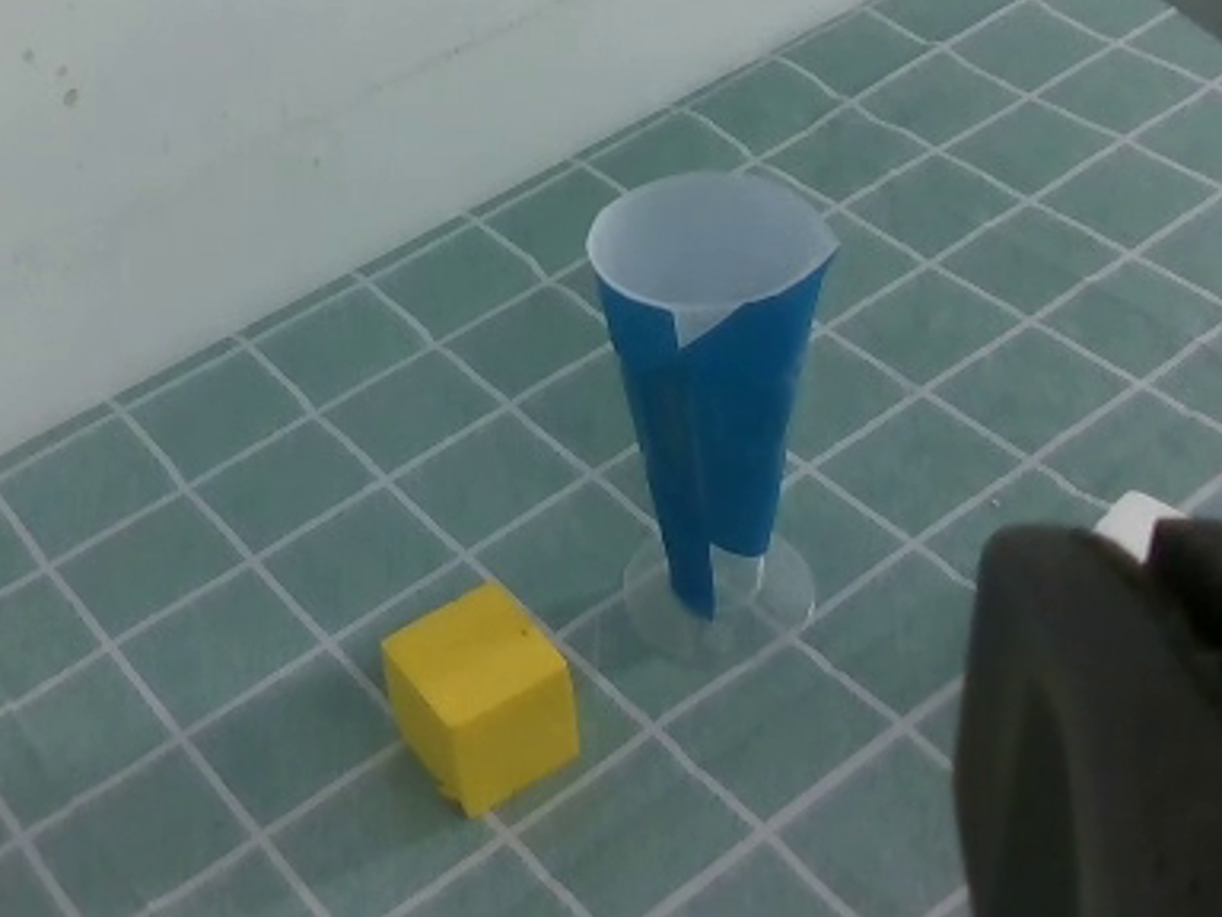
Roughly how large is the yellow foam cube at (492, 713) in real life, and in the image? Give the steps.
Real size ≈ 5.0 cm
Endpoints: (433, 611), (532, 781)
Size in the image = √((532 - 433)² + (781 - 611)²) = 197 px
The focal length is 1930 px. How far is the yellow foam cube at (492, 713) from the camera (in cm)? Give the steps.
Depth = focal length · real size / size in the image = 1930 · 5.0 / 197 = 49.0 cm
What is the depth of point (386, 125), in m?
0.693
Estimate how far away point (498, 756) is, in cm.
49.7
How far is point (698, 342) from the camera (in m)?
0.464
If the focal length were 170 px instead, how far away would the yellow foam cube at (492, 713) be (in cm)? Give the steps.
Depth = focal length · real size / size in the image = 170 · 5.0 / 197 = 4.3 cm
